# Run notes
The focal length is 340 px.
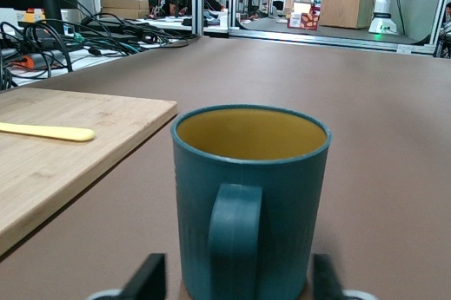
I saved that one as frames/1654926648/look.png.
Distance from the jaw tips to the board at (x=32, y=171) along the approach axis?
approx. 4.2 inches
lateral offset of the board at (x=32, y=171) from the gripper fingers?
left: 6.8 inches
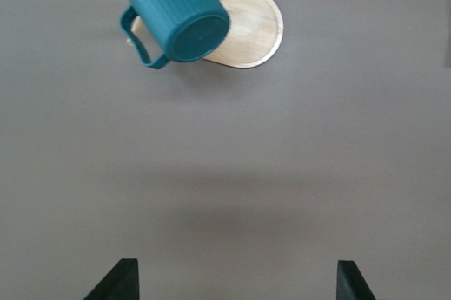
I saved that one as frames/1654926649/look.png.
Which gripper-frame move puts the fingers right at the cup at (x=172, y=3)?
left: 2.8 inches, up: 6.9 inches, forward: 6.5 inches
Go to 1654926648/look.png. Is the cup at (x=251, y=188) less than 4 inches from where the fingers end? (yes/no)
yes
